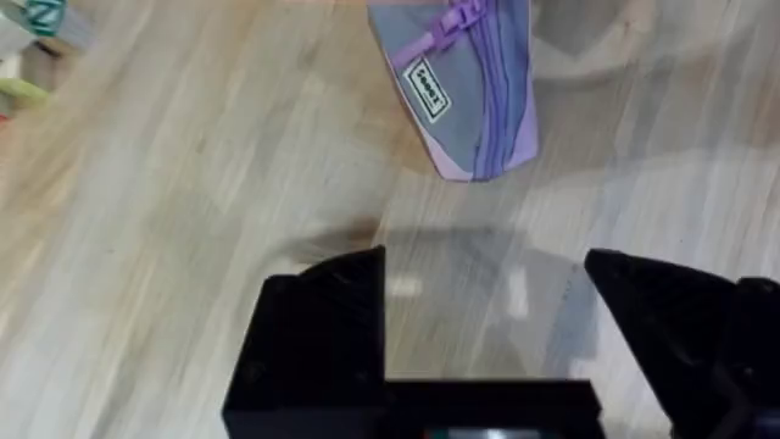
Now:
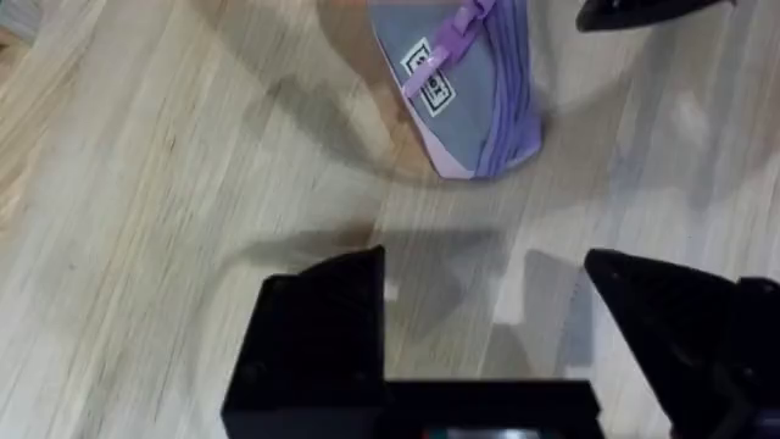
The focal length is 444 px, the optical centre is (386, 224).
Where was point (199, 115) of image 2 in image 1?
[225, 118]
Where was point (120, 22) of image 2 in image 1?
[159, 35]
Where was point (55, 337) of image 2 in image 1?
[94, 313]
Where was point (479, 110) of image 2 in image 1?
[473, 115]
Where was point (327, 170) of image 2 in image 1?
[338, 169]
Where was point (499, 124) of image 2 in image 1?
[491, 129]
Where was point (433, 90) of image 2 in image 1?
[431, 99]
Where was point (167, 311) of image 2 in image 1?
[191, 293]
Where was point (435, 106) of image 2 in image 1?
[434, 114]
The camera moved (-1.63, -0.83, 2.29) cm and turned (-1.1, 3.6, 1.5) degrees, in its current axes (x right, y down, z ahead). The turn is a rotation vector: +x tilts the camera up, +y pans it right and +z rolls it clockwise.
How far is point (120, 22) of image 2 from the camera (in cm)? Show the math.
Match in image 1: (159, 35)
Lens distortion: small
With the camera's turn undone = (159, 35) rotated by (1.1, -3.6, -1.5) degrees = (115, 25)
Parallax in x = 115 - 120 = -5 px, too small to triangulate
Depth ~ 30.8 cm
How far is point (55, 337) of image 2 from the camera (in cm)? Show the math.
Match in image 1: (94, 313)
Lens distortion: small
With the camera's turn undone = (94, 313) rotated by (1.1, -3.6, -1.5) degrees = (56, 316)
Parallax in y = 316 - 337 = -21 px
Pixels from centre = 316 - 224 = 92 px
Depth = (focal length * move down - pixels from centre * move ahead) / parallax = (444 * (-0.83) - 92 * 2.29) / (-21) = (-368.52 - 210.68) / (-21) = -579.2 / (-21) = 27.6 cm
